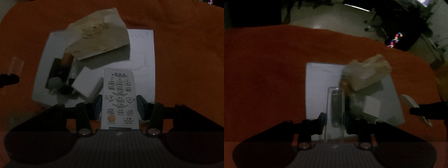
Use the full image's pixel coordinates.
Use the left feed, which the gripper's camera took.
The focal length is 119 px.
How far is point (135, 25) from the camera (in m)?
0.36
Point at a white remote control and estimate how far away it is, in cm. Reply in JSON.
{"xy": [119, 99], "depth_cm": 12.3}
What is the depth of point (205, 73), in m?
0.28
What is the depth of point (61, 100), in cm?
27.7
